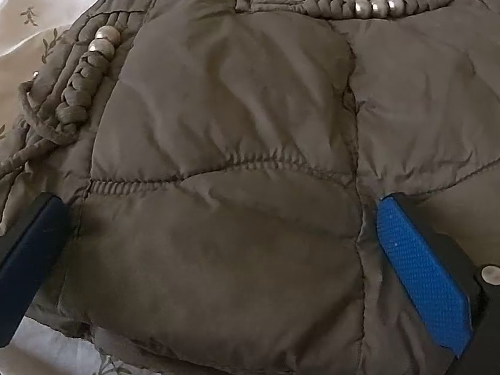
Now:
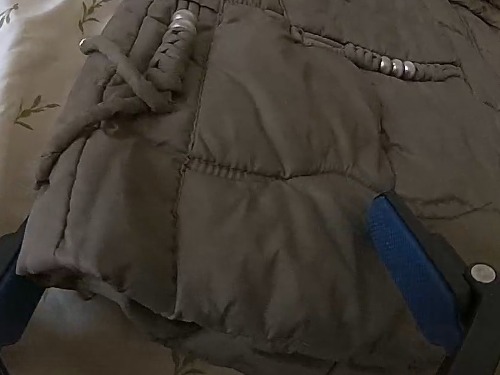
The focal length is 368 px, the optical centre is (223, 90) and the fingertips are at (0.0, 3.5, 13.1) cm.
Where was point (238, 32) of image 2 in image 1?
[151, 29]
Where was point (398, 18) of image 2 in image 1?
out of view
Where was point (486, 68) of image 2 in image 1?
out of view
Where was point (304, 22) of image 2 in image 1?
out of view
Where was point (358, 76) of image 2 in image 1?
[313, 30]
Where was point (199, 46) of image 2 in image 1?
[118, 57]
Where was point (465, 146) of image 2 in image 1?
[473, 78]
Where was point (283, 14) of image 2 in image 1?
out of view
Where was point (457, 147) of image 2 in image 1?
[461, 83]
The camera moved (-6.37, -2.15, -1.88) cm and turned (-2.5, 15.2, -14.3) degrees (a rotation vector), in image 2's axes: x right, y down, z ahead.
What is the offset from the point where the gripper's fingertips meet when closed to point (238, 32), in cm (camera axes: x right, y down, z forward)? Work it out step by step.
Same point in image 1: (151, 29)
Lens distortion: small
Without the rotation = (151, 29) rotated by (2.5, -15.2, 14.3) degrees = (63, -24)
Parallax in x = 63 - 238 = -175 px
Pixels from centre = 63 - 223 = -160 px
Depth = (focal length · move right - pixels from centre · move ahead) / parallax = (368 · (-6.37) - (-160) · (-1.88)) / (-175) = (-2344.16 - 300.8) / (-175) = -2644.96 / (-175) = 15.1 cm
Right of the camera = (x - centre x) · depth / focal length = (238 - 223) · 15.1 / 368 = 0.6 cm
Down from the camera = (y - centre y) · depth / focal length = (32 - 90) · 15.1 / 368 = -2.4 cm
Offset = (right, down, depth) - fingertips = (0.6, -2.4, 15.1) - (0.0, 3.5, 13.1) = (0.6, -5.9, 2.0) cm
Between the fingers? no
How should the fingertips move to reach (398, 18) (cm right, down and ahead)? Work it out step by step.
Same point in image 1: out of view, so can't triangulate
Estimated depth ≈ 23.9 cm
Right of the camera ≈ 12.5 cm
Down from the camera ≈ -5.1 cm
Offset = (right, down, depth) - fingertips = (12.5, -5.1, 23.9) - (0.0, 3.5, 13.1) = (12.5, -8.6, 10.8) cm
Between the fingers? no
